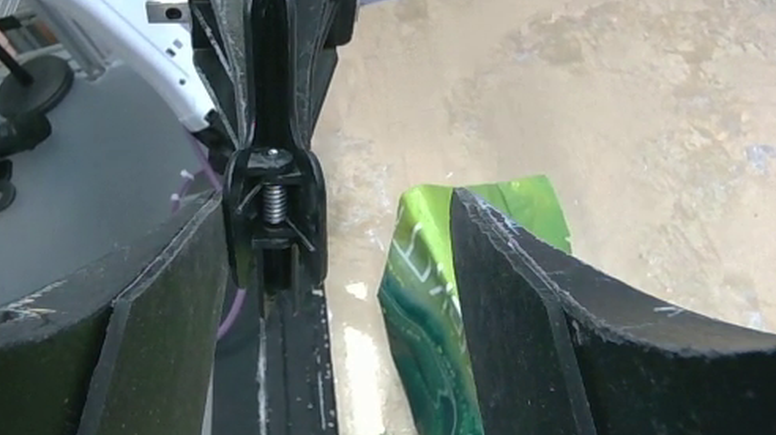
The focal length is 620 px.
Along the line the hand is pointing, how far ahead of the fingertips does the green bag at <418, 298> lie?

About 89 millimeters.

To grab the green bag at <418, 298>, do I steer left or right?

Right.

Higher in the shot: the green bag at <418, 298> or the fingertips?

The fingertips.

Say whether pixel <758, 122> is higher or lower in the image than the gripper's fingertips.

Higher.

